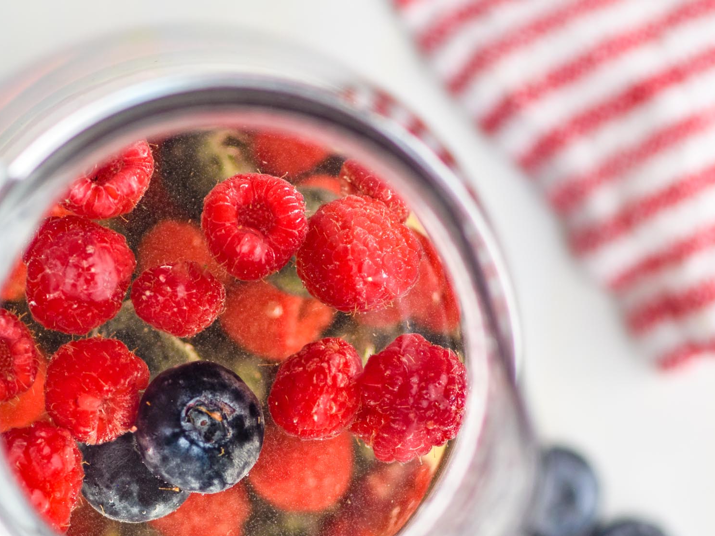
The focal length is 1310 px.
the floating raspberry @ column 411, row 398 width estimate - 1.7 cm
